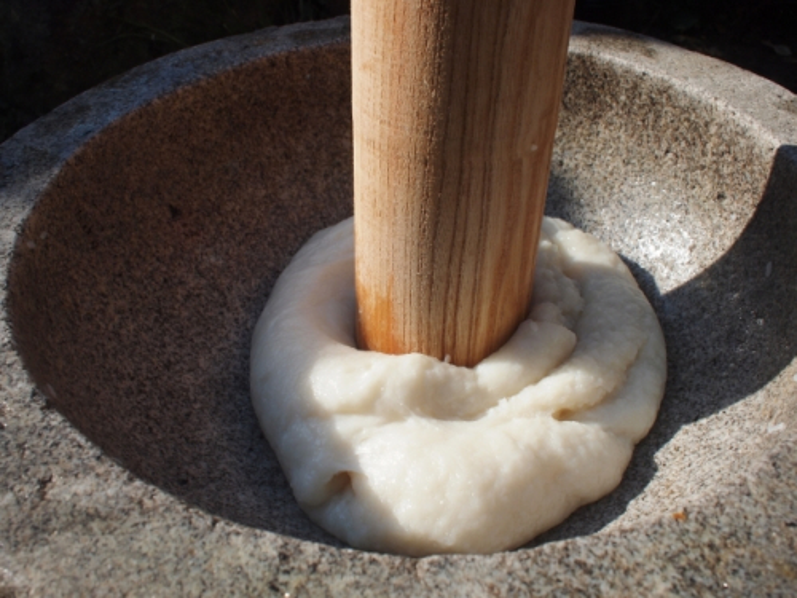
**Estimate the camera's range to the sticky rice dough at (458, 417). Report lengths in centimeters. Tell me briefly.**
Somewhere near 58.3 centimetres.

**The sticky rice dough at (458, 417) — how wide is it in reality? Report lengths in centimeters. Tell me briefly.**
Around 19.5 centimetres across.

